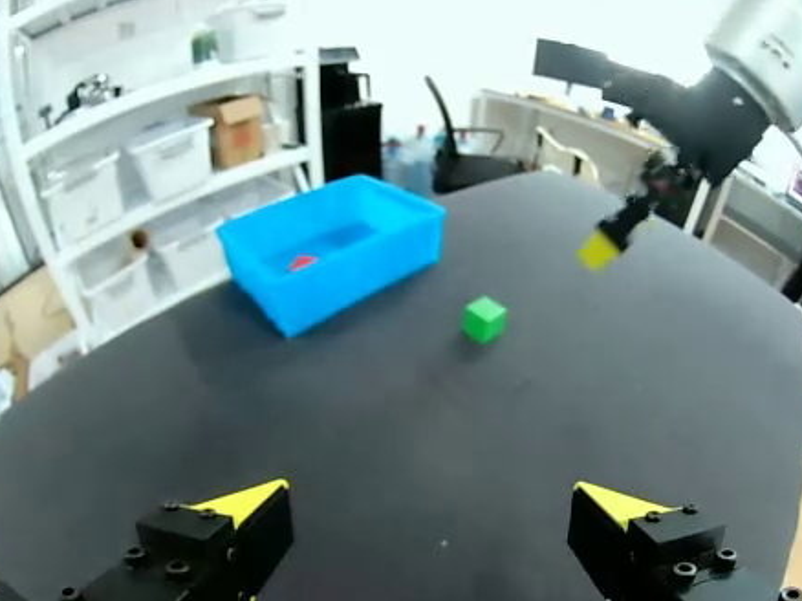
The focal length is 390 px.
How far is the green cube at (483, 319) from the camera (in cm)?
38.2
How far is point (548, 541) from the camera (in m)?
0.241
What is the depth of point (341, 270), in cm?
37.2
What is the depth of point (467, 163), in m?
1.557
